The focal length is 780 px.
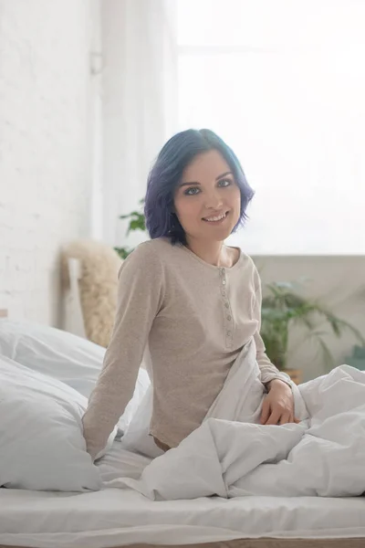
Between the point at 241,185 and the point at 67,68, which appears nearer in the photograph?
the point at 241,185

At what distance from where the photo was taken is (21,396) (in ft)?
4.95

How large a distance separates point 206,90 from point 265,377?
114 inches

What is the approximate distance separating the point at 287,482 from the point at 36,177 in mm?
2048

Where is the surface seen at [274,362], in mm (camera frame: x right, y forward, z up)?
(458, 3904, -439)

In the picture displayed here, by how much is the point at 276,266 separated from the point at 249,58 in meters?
1.15

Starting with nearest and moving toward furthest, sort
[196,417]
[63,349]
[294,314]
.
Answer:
[196,417] < [63,349] < [294,314]

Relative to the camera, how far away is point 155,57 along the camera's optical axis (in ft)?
14.1

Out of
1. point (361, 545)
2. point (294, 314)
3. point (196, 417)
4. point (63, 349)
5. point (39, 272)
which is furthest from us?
point (294, 314)

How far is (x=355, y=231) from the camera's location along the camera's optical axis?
4.22 metres

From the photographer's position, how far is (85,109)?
4.06 m

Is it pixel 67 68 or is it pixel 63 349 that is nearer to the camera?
pixel 63 349

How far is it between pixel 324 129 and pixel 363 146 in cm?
23

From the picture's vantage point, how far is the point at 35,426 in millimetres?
1441

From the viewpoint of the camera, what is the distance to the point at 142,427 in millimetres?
1625

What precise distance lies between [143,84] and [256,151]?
0.73 m

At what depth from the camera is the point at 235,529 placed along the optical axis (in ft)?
4.00

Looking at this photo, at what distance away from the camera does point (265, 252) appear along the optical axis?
430 centimetres

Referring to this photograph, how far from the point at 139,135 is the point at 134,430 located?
9.40 ft

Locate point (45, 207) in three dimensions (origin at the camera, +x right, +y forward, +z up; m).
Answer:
(-0.57, 3.23, 0.27)

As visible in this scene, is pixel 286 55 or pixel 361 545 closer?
pixel 361 545

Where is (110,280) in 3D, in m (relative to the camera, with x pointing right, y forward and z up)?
(-0.32, 3.50, -0.03)

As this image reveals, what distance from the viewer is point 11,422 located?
144cm
